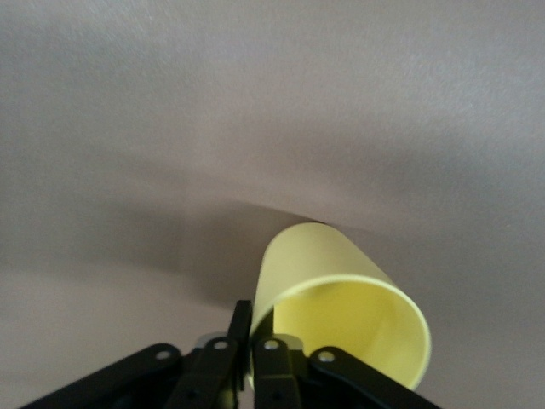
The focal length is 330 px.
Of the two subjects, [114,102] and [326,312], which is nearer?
[114,102]

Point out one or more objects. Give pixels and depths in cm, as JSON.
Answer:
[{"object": "cup", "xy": [341, 298], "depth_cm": 20.5}]

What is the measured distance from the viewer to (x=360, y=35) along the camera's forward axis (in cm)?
16.3

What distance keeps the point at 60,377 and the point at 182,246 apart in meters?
0.150

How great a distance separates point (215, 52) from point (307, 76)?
4.8 cm

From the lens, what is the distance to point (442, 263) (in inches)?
8.36

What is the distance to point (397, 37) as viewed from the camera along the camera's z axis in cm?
16.4

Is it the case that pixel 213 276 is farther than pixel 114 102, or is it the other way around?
pixel 213 276

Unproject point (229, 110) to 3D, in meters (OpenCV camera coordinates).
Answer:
(-0.024, -0.052, 0.176)

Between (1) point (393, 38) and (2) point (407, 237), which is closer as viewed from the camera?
(1) point (393, 38)

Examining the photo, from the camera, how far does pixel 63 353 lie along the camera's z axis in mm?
236

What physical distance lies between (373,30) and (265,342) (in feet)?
0.502

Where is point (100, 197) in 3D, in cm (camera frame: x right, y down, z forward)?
(-10.3, -0.6, 19.3)

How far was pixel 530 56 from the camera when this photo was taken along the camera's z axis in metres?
0.169

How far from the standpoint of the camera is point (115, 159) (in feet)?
0.608

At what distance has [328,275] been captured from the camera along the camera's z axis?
127mm

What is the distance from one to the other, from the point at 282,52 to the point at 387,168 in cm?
8.6

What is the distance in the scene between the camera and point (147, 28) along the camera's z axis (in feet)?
0.531
